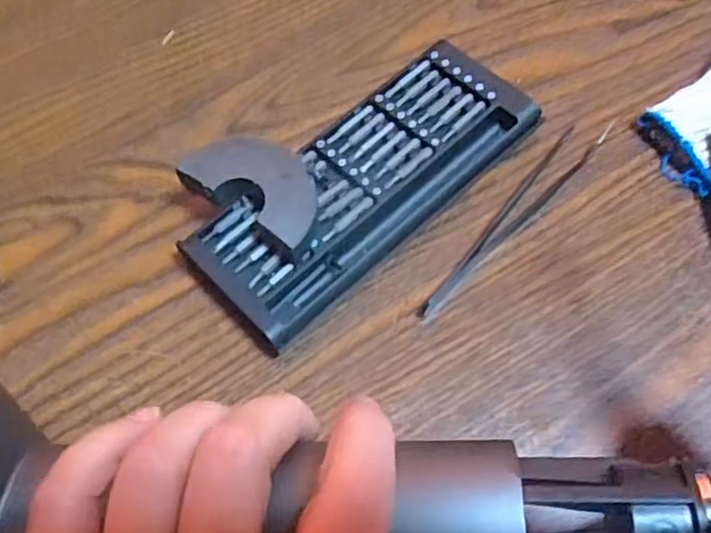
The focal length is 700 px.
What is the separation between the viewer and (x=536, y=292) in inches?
11.13

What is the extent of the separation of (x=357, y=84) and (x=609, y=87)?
118 mm

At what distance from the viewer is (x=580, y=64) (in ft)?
1.092

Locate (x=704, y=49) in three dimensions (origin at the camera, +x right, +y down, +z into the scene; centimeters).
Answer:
(16.5, -10.3, 33.1)

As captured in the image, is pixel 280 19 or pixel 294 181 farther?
pixel 280 19

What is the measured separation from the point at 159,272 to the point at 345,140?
97 mm

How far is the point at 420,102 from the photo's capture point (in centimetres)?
30.9

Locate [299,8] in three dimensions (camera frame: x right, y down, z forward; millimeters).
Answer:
(-29, -131, 355)

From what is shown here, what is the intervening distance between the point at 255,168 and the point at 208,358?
0.078 metres

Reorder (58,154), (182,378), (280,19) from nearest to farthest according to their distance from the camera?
(182,378) < (58,154) < (280,19)

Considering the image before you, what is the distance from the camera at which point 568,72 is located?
33.0cm

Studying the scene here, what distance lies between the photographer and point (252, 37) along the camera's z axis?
1.146 ft

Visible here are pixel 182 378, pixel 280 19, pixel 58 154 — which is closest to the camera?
pixel 182 378

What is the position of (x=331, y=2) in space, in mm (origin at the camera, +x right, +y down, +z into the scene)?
(-12, -134, 354)

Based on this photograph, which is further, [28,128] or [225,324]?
[28,128]

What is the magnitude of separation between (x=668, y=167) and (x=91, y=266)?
0.252m

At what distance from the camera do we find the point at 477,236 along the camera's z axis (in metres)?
0.295

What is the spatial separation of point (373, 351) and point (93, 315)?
11.6cm

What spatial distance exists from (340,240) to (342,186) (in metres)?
0.025

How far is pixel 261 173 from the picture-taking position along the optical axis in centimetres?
27.8

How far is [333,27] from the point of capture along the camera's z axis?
347 mm

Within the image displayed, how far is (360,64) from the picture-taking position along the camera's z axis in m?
0.338
